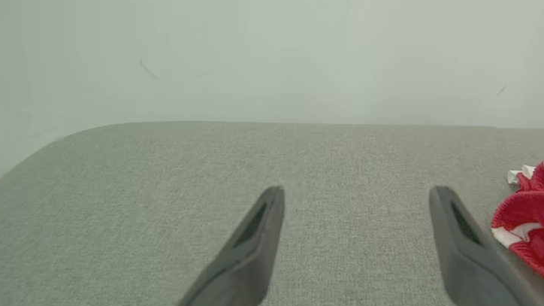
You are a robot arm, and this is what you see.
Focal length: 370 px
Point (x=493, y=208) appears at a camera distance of 10.0 in.
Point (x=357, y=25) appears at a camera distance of 19.3 in.
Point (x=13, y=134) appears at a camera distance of 26.7 in.
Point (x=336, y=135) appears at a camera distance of 15.6 in.
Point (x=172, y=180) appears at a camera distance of 13.4 in.
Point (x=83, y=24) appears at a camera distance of 22.5 in.
